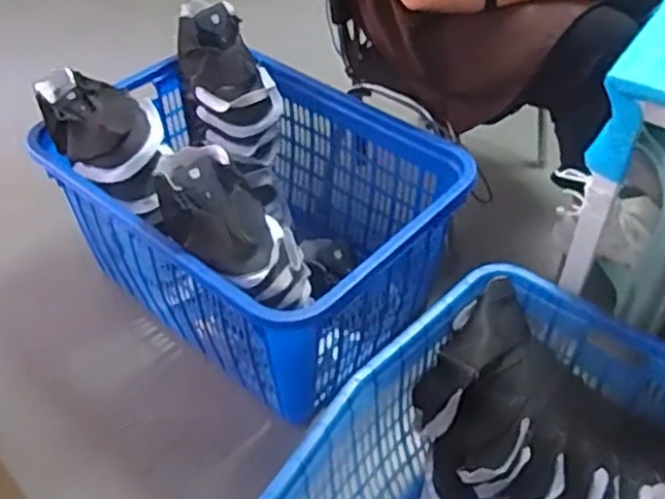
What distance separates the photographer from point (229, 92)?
5.288 ft

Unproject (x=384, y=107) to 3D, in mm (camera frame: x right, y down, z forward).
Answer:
(119, -322, 1594)

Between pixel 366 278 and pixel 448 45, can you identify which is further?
pixel 448 45

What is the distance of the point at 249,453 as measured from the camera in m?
1.407

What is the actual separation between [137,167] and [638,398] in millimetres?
1024

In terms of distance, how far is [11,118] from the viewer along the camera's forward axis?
2117 mm

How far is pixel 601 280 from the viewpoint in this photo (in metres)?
1.602

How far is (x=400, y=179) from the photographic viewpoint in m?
1.604

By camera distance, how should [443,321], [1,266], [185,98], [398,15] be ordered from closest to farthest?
[443,321]
[398,15]
[185,98]
[1,266]

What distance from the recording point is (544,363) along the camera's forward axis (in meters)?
1.172

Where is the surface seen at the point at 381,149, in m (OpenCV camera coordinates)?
(0.111, -0.229, 1.608)

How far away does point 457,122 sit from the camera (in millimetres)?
1549

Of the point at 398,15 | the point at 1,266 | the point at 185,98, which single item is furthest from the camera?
the point at 1,266

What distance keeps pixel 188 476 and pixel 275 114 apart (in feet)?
2.740

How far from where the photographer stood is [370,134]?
1619 mm

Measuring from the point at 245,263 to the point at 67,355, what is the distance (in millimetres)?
706

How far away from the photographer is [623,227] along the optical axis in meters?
1.502

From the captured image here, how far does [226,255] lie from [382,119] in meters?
0.568

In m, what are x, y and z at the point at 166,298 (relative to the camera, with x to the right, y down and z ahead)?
(-0.372, 0.110, 1.580)

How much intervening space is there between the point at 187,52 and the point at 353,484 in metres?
1.017

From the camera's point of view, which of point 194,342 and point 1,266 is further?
point 1,266

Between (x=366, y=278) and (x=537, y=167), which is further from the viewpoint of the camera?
(x=537, y=167)

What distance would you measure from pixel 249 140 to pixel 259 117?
0.067 m
